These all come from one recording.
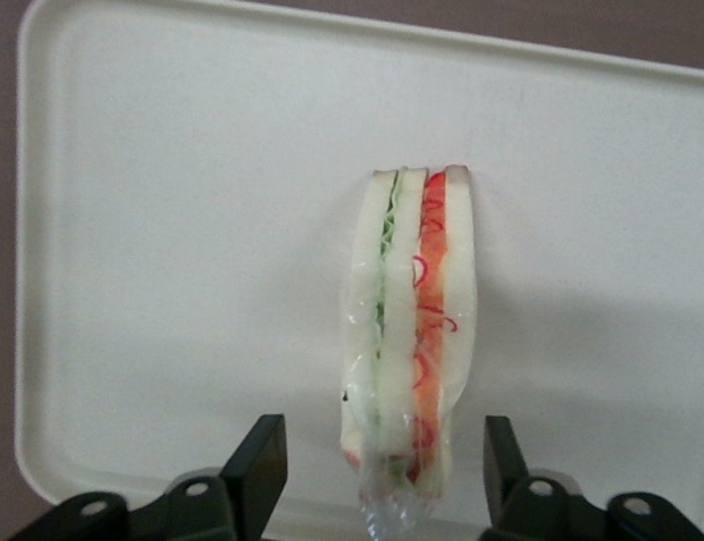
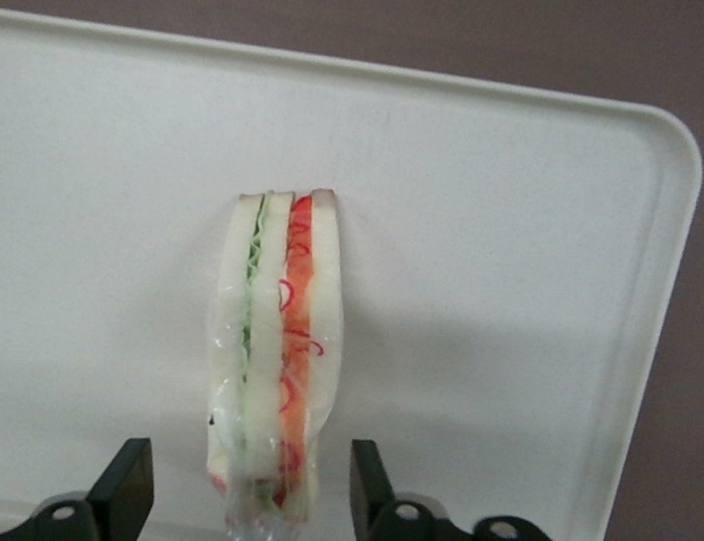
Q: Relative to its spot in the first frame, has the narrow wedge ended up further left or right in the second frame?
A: left
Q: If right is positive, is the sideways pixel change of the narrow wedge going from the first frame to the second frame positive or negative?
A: negative
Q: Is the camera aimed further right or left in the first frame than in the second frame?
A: left
